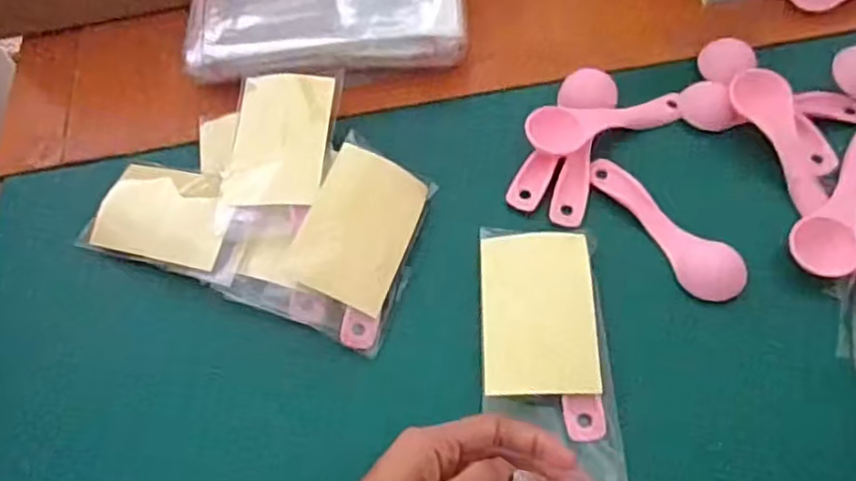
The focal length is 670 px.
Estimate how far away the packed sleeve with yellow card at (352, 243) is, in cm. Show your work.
Edge pixels: (393, 161), (325, 330)
Real span across the line of sight ~ 10.8 cm
Span in the image = sqrt((393 - 325)**2 + (330 - 161)**2) = 182 px
Distance = focal length * real span / span in the image = 670 * 10.8 / 182 = 39.8 cm
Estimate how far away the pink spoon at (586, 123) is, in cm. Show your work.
Edge pixels: (524, 133), (680, 117)
Real span across the line of sight ~ 9.9 cm
Span in the image = sqrt((680 - 524)**2 + (133 - 117)**2) = 157 px
Distance = focal length * real span / span in the image = 670 * 9.9 / 157 = 42.2 cm
